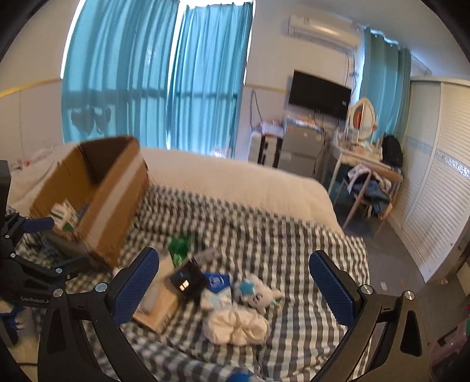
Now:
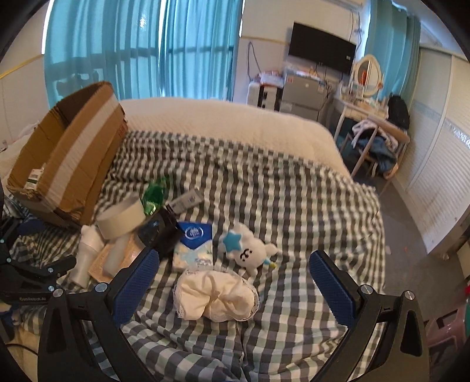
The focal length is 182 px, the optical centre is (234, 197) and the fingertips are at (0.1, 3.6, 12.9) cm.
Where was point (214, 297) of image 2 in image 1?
[237, 327]
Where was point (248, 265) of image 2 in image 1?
[258, 306]
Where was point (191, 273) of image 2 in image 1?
[219, 310]
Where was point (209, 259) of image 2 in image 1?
[229, 301]
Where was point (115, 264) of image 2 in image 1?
[151, 304]
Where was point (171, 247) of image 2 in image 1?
[198, 292]
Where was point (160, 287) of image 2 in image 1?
[188, 323]
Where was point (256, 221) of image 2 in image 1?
[264, 272]
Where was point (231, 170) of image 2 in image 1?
[244, 231]
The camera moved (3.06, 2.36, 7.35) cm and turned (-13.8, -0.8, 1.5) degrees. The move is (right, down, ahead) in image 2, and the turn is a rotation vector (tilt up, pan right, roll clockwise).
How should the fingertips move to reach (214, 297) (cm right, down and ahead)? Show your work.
Same point in image 1: (237, 327)
Lens distortion: too large to triangulate
Depth by eye ≈ 15.6 cm
Right of the camera ≈ -2.0 cm
Down from the camera ≈ 9.7 cm
From the fingertips = (right, down, depth) − fingertips = (-2.0, 9.7, 15.6) − (0.1, 3.6, 12.9) = (-2.1, 6.1, 2.7) cm
If I closed now, would that point be between the fingertips? no
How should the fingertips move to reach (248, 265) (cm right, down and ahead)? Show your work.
Same point in image 1: (258, 306)
Lens distortion: too large to triangulate
Depth by eye ≈ 22.2 cm
Right of the camera ≈ 1.7 cm
Down from the camera ≈ 8.8 cm
From the fingertips = (right, down, depth) − fingertips = (1.7, 8.8, 22.2) − (0.1, 3.6, 12.9) = (1.6, 5.2, 9.3) cm
If I closed now, would that point be between the fingertips? no
